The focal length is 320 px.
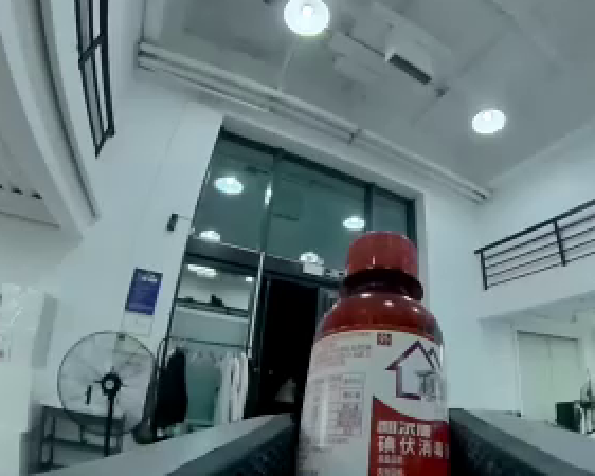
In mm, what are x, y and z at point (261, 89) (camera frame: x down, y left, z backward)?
(-2069, 548, -4364)

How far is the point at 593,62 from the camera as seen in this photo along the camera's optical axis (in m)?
3.488

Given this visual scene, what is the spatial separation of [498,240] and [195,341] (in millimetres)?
5311

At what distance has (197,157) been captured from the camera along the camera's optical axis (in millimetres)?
4174

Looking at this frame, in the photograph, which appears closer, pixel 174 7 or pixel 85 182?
pixel 85 182

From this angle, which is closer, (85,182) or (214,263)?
(85,182)

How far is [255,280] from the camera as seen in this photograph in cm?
417.1

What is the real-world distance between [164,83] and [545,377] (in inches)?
354.10

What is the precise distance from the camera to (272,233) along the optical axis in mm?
4594

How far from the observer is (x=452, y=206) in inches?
227.09

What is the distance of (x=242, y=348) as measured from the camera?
12.106 feet

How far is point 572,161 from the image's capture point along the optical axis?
4.203 meters

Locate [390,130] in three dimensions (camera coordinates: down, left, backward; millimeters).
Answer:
(-2067, -1695, -5708)

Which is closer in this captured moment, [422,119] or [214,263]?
[214,263]

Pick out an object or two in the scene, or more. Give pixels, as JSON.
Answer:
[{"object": "bottle", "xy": [373, 403]}]

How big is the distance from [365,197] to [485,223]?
255.9 cm

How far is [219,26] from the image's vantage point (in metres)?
4.625

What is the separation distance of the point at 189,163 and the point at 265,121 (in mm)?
1384
